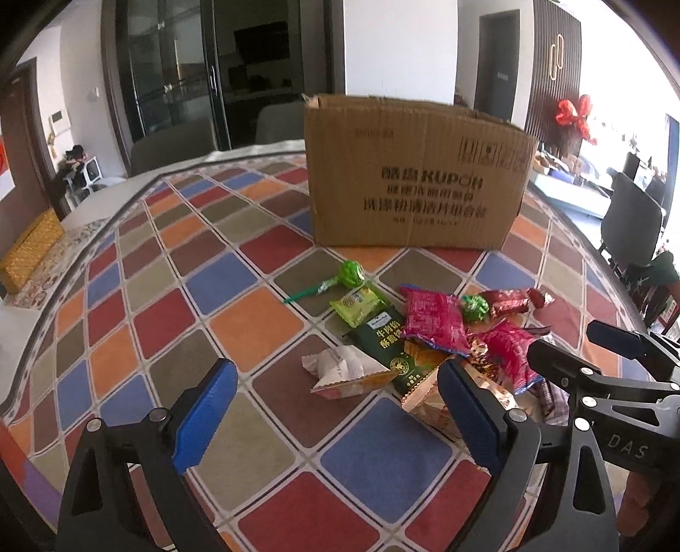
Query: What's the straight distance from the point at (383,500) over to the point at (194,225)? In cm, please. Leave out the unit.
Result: 38.7
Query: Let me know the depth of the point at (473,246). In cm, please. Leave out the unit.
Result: 26.8
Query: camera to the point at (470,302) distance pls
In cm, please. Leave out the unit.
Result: 19.3
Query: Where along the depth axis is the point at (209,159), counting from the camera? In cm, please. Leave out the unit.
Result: 58.0
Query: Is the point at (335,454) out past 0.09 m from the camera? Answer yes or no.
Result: yes
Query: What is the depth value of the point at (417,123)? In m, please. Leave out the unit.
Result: 0.176
